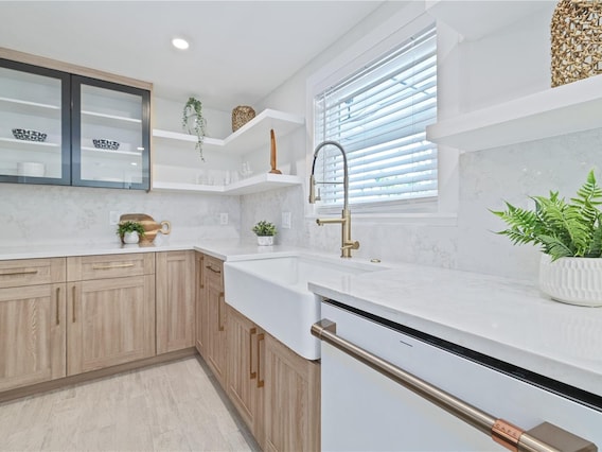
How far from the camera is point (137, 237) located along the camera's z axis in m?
2.59

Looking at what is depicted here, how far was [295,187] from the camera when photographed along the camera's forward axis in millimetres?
2319

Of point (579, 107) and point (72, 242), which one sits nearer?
point (579, 107)

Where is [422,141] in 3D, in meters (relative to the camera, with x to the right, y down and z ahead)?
(0.58, -0.40, 1.42)

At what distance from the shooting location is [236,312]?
1.60 meters

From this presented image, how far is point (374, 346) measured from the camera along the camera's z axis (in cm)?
74

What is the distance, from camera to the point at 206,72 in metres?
2.36

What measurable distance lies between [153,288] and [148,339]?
38cm

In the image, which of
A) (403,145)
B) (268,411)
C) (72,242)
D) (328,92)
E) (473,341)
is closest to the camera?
(473,341)

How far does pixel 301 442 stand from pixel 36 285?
1.95 metres

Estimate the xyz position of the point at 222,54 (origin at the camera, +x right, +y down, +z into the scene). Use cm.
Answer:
(-55, -119, 211)

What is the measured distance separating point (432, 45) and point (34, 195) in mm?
2929

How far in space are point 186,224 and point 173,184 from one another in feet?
1.73

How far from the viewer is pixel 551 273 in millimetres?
729

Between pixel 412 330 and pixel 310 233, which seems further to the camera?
pixel 310 233

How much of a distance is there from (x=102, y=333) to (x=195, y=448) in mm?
1142

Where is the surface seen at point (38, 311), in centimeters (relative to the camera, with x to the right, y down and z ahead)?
(-169, 55, 197)

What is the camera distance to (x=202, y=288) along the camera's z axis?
2.30 meters

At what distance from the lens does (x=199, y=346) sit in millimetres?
2384

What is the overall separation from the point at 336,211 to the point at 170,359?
1789 millimetres

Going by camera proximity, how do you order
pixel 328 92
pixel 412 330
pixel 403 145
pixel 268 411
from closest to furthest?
pixel 412 330 → pixel 268 411 → pixel 403 145 → pixel 328 92

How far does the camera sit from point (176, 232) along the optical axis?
9.72 ft

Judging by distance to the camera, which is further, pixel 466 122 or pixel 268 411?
pixel 268 411
